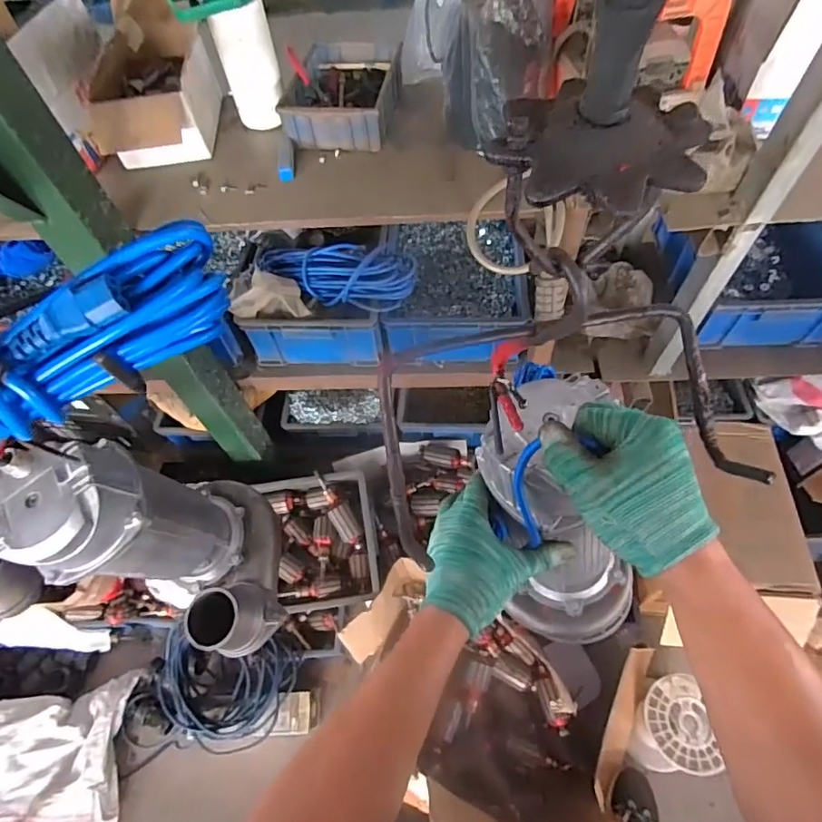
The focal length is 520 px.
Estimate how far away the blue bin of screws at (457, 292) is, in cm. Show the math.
Edge pixels: (385, 315), (531, 314)
True size ≈ 32.8 cm
Size in pixels = √((531 − 385)² + (315 − 314)²) = 146 px
Depth = focal length × true size ÷ size in pixels = 520 × 32.8 ÷ 146 = 116.8 cm
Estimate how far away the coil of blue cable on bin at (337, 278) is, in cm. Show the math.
Edge pixels: (259, 267), (415, 284)
True size ≈ 32.8 cm
Size in pixels = √((415 − 259)² + (284 − 267)²) = 157 px
Depth = focal length × true size ÷ size in pixels = 520 × 32.8 ÷ 157 = 108.6 cm
